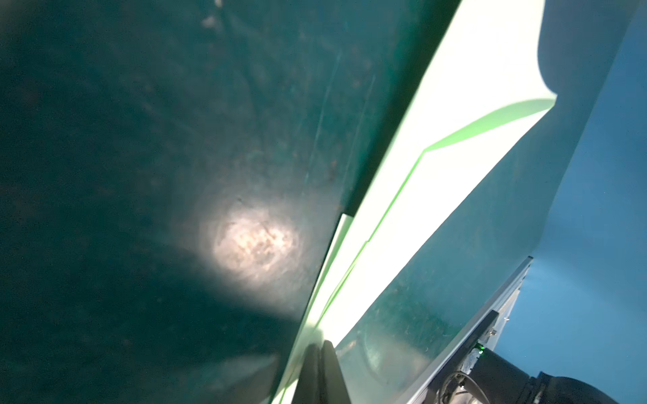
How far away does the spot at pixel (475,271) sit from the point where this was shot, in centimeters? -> 22.4 cm
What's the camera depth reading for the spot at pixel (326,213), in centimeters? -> 7.5 cm
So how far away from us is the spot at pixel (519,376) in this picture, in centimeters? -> 27.6 cm
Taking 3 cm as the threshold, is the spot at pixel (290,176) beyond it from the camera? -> yes
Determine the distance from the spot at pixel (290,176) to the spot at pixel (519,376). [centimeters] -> 38.5 cm
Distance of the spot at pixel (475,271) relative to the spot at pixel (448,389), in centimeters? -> 15.9 cm
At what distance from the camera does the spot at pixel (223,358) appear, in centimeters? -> 6.9 cm
